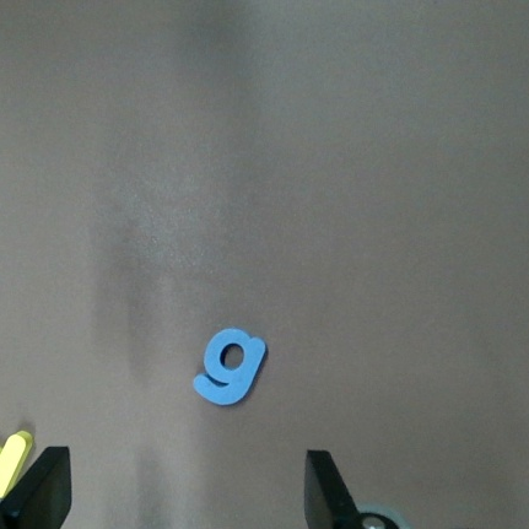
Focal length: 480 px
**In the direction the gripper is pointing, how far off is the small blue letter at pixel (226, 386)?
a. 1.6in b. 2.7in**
a.

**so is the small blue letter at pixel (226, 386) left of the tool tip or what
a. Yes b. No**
b.

